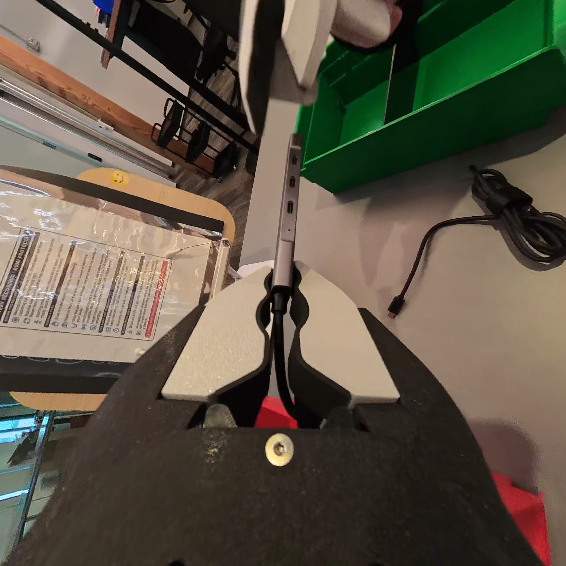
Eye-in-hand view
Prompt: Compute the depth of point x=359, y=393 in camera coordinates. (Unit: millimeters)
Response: In this image, the depth of point x=359, y=393 is roughly 64 millimeters.

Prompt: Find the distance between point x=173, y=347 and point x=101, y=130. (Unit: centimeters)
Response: Point x=101, y=130 lies at a distance from point x=173, y=347 of about 499.5 centimeters.

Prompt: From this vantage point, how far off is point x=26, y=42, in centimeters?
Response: Looking through the camera, point x=26, y=42 is about 329.2 centimeters away.

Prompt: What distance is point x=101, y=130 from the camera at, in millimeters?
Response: Point x=101, y=130 lies at roughly 3582 millimeters from the camera.

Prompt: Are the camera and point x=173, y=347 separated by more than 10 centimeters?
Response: nope

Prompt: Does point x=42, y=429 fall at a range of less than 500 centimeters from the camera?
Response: yep

